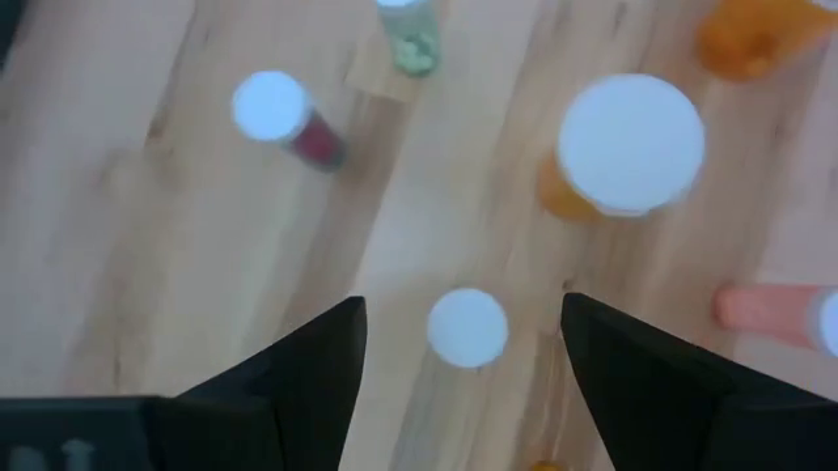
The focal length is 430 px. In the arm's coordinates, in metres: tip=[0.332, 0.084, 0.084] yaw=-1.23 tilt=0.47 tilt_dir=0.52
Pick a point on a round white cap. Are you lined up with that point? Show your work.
Round white cap: pixel (466, 321)
Going straight down, the gripper lands at: (462, 307)
Error right in the picture ≈ 0.002 m
Error up in the picture ≈ -0.004 m
Picture right, in the arm's axes = (cos(yaw), sin(yaw)) = (cos(-1.23), sin(-1.23)) = (0.334, -0.942)
Picture up, in the arm's axes = (-sin(yaw), cos(yaw)) = (0.942, 0.334)
Move = error right × picture right + error up × picture up = 0.002 × (0.334, -0.942) + (-0.004) × (0.942, 0.334) = (-0.003, -0.003) m
Target = tip + move = (0.332, 0.084) + (-0.003, -0.003) = (0.329, 0.081) m
Distance to move = √((-0.003)² + (-0.003)²) = 0.004 m
Lined up (within 0.02 m)? 0.004 < 0.02, so yes
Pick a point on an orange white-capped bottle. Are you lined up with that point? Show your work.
Orange white-capped bottle: pixel (783, 312)
Going straight down, the gripper lands at: (462, 307)
Error right in the picture ≈ 0.115 m
Error up in the picture ≈ -0.003 m
Picture right, in the arm's axes = (cos(yaw), sin(yaw)) = (cos(-1.23), sin(-1.23)) = (0.334, -0.942)
Picture up, in the arm's axes = (-sin(yaw), cos(yaw)) = (0.942, 0.334)
Move = error right × picture right + error up × picture up = 0.115 × (0.334, -0.942) + (-0.003) × (0.942, 0.334) = (0.036, -0.109) m
Target = tip + move = (0.332, 0.084) + (0.036, -0.109) = (0.368, -0.025) m
Distance to move = √(0.036² + (-0.109)²) = 0.115 m
Lined up (within 0.02 m)? 0.115 ≥ 0.02, so no
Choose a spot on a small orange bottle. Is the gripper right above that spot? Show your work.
Small orange bottle: pixel (754, 32)
Going straight down, the gripper lands at: (462, 307)
Error right in the picture ≈ 0.123 m
Error up in the picture ≈ 0.111 m
Picture right, in the arm's axes = (cos(yaw), sin(yaw)) = (cos(-1.23), sin(-1.23)) = (0.334, -0.942)
Picture up, in the arm's axes = (-sin(yaw), cos(yaw)) = (0.942, 0.334)
Move = error right × picture right + error up × picture up = 0.123 × (0.334, -0.942) + 0.111 × (0.942, 0.334) = (0.146, -0.079) m
Target = tip + move = (0.332, 0.084) + (0.146, -0.079) = (0.478, 0.005) m
Distance to move = √(0.146² + (-0.079)²) = 0.166 m
Lined up (within 0.02 m)? 0.166 ≥ 0.02, so no
